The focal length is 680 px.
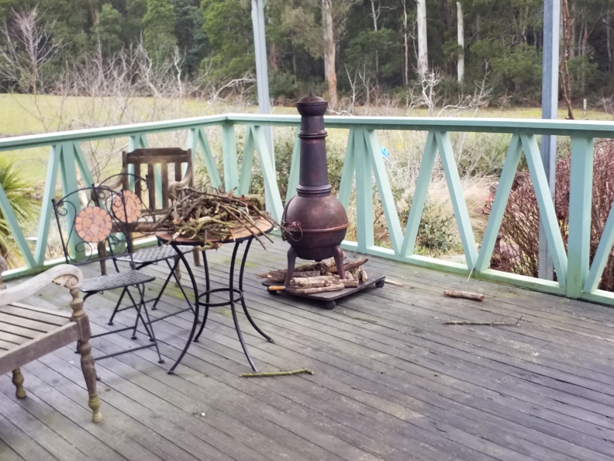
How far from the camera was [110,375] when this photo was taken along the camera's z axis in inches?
124

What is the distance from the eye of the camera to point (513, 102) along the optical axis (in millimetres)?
17219

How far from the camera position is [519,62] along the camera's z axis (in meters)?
16.8

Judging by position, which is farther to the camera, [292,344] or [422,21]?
[422,21]

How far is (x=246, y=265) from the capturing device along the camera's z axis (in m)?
4.70

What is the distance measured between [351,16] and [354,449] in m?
17.9

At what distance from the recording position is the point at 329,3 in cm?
1772

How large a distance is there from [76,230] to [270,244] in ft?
6.67

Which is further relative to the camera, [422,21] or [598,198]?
[422,21]

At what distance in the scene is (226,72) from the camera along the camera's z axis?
1842cm

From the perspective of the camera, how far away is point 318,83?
19359 millimetres

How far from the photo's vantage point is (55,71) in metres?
16.2

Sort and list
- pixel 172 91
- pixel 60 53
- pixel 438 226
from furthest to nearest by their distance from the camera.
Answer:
pixel 60 53 > pixel 172 91 > pixel 438 226

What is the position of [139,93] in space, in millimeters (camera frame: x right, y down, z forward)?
(-3287, -2694, 13359)

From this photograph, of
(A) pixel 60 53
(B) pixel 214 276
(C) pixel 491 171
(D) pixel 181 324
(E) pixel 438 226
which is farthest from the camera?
(A) pixel 60 53

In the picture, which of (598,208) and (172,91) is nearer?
(598,208)

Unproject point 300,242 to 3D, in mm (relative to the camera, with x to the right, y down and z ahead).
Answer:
(-37, 66, 3818)

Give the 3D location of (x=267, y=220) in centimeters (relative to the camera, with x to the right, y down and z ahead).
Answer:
(-19, -5, 326)

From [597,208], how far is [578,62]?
43.9 ft

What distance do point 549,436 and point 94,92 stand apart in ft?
38.1

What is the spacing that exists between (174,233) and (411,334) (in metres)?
1.28

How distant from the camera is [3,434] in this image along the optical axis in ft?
8.83

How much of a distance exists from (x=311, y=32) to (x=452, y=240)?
11735 mm
